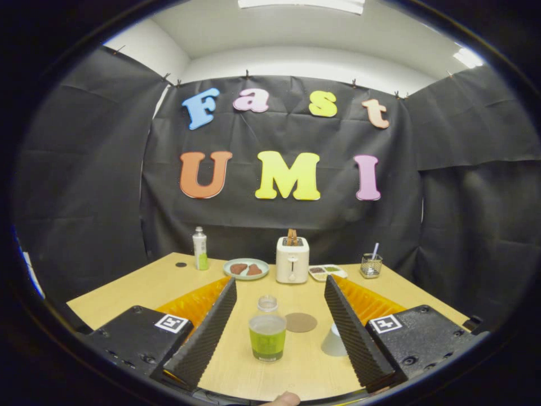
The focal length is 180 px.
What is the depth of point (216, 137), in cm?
95.8
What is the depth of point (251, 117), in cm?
96.2
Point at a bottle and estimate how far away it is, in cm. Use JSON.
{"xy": [267, 333], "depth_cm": 20.5}
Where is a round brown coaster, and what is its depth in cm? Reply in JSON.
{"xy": [301, 322], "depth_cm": 37.1}
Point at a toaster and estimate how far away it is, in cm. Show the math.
Position in the image: (292, 259)
Endpoints: (276, 260), (309, 260)
Span in pixels = 309 − 276 = 33 px
Physical span ≈ 12.0 cm
Depth = focal length × physical span ÷ span in pixels = 180 × 12.0 ÷ 33 = 65.5 cm
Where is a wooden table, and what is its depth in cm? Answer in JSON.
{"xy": [138, 288], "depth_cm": 39.8}
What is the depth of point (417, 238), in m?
0.901
